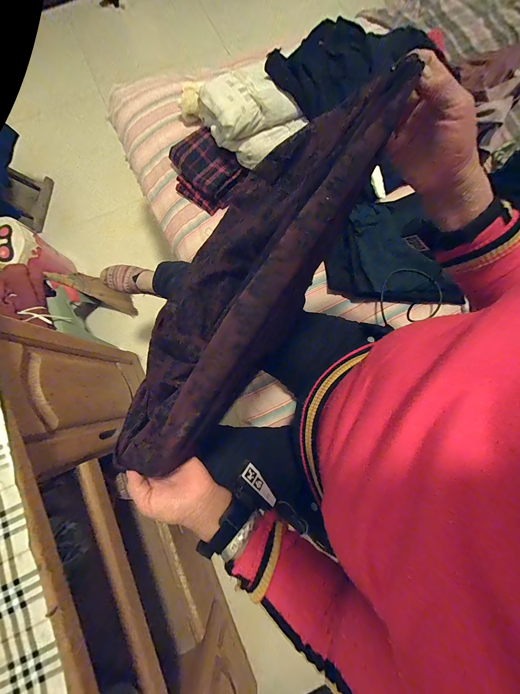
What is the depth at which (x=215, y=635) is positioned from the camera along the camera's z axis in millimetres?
751

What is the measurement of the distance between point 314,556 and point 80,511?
1.856 feet

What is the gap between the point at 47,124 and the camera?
53.81 inches

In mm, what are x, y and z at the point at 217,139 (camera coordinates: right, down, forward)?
(-105, -511, 596)

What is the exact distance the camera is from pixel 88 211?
134.4cm

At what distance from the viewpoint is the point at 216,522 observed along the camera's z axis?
29.4cm

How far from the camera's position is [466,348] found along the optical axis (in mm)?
208

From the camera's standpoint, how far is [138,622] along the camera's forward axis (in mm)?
535

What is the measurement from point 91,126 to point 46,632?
1.935 meters

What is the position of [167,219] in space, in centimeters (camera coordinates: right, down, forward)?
(-27.5, -37.7, 71.8)

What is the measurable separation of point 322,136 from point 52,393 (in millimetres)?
731

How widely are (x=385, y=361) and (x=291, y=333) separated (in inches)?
10.60

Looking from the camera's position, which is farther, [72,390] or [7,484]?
[72,390]

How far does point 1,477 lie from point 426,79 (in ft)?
2.441

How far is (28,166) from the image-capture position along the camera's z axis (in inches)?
51.04

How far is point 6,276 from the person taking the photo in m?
0.829

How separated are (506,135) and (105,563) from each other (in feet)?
5.089

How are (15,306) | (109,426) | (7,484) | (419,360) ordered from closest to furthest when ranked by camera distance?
(419,360)
(7,484)
(109,426)
(15,306)

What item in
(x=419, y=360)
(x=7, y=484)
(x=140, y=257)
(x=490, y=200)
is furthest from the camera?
(x=140, y=257)

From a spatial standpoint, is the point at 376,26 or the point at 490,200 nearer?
the point at 490,200

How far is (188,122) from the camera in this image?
69.2 centimetres

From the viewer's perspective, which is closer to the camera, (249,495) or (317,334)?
(249,495)

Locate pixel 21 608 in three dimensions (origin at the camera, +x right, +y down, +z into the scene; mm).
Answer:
(-346, 379, 352)
